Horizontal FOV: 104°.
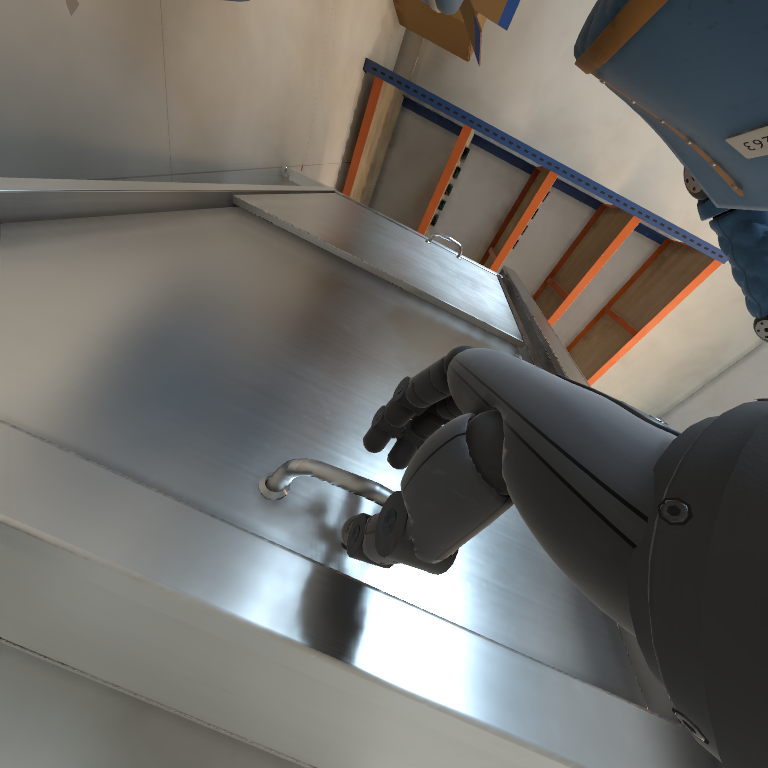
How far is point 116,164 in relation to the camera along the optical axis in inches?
21.86

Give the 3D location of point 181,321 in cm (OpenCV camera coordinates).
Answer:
(-19.7, -6.1, 29.1)

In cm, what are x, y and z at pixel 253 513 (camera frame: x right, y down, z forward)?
(-8.2, 8.1, 18.7)

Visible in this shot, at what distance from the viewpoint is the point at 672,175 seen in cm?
155.8

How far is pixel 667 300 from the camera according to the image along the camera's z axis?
1.529 m

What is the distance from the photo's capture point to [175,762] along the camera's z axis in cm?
42.7

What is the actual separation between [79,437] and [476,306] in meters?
0.655

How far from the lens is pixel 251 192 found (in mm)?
632

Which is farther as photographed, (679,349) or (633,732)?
(679,349)

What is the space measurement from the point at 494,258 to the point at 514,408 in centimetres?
178.6

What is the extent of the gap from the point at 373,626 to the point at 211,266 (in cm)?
42.6

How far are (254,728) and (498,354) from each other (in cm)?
49.0

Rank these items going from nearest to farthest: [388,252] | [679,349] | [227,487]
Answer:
[227,487] < [388,252] < [679,349]

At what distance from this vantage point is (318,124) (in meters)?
1.134

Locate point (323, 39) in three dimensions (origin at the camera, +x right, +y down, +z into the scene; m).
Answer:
(-0.190, -1.082, 0.940)

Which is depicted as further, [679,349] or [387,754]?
[679,349]

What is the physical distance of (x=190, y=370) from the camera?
0.823ft

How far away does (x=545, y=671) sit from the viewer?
16.1 centimetres

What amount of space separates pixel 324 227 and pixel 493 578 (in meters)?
0.689

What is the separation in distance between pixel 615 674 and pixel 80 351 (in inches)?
17.39

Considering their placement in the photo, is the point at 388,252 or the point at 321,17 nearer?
the point at 388,252

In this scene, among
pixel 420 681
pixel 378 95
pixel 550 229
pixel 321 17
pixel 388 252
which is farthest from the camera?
pixel 550 229

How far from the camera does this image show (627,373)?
2148mm
